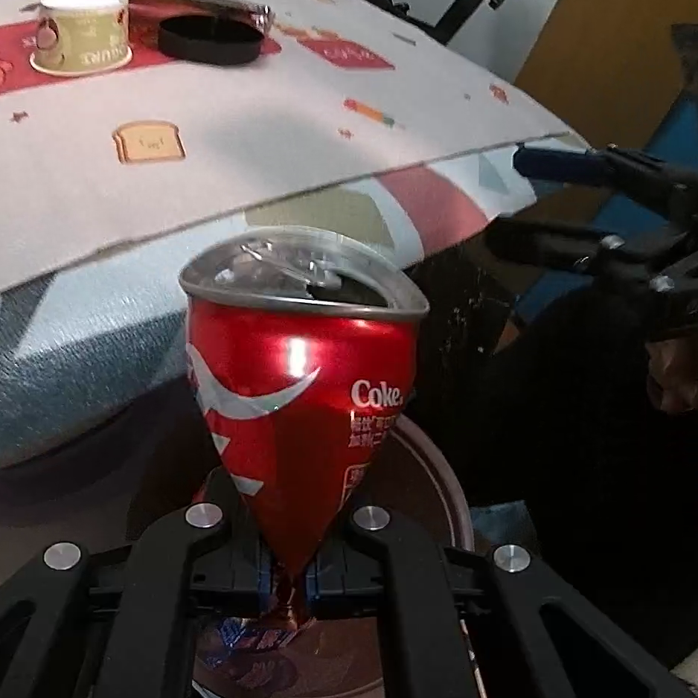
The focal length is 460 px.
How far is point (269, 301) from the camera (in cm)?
7.6
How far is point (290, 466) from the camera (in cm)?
7.5
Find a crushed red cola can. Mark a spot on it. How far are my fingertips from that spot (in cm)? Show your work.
Where the fingertips would meet: at (282, 428), depth ~ 13.1 cm
Crushed red cola can: at (302, 402), depth ~ 7.4 cm
Forward = object depth - fingertip depth = 7.4 - 13.1 = -5.7 cm
Right of the fingertips ~ 0.3 cm
Down from the fingertips ~ -1.9 cm
Straight-line distance = sqrt(forward**2 + right**2 + down**2) = sqrt((-5.7)**2 + 0.3**2 + (-1.9)**2) = 6.0 cm
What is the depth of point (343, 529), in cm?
8.3
